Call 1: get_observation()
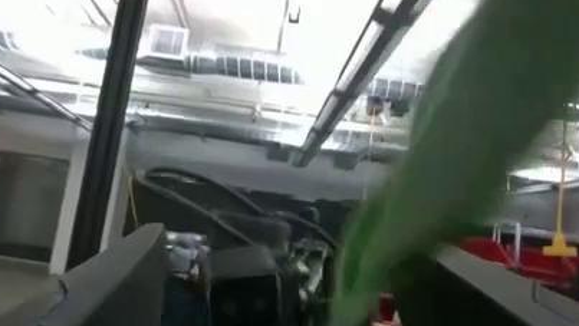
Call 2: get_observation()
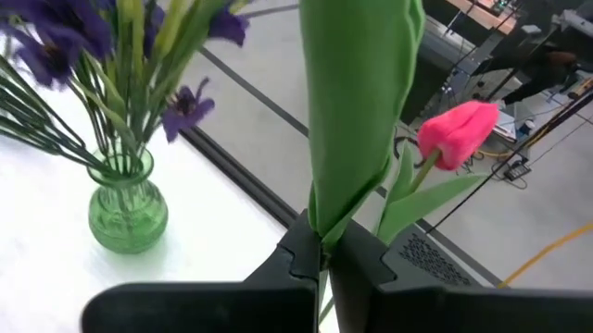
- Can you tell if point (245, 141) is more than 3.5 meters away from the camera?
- nope
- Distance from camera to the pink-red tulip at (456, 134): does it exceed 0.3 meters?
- nope
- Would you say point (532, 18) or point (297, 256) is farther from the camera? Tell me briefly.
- Depth comparison of point (532, 18) and point (297, 256): the farther is point (532, 18).
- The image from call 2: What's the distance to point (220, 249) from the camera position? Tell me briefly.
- Point (220, 249) is at a depth of 0.38 meters.
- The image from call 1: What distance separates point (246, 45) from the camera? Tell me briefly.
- Relative to the camera, point (246, 45) sits at a depth of 3.95 meters.
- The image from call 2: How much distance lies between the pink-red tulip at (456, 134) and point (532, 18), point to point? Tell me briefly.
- The actual distance between the pink-red tulip at (456, 134) and point (532, 18) is close to 2.79 meters.
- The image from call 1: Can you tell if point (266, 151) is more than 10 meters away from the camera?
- nope
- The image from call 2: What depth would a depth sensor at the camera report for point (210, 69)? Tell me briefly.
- Point (210, 69) is at a depth of 2.07 meters.
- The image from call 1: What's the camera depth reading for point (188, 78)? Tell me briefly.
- The estimated depth of point (188, 78) from the camera is 4.42 meters.
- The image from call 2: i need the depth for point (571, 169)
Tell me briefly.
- From the lens, point (571, 169) is about 2.96 meters away.
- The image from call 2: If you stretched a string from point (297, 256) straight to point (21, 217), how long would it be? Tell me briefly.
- The direct distance between point (297, 256) and point (21, 217) works out to 0.40 meters.
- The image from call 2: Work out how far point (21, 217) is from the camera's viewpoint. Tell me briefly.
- Looking through the camera, point (21, 217) is about 0.33 meters away.
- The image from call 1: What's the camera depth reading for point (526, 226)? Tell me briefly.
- Point (526, 226) is at a depth of 4.66 meters.
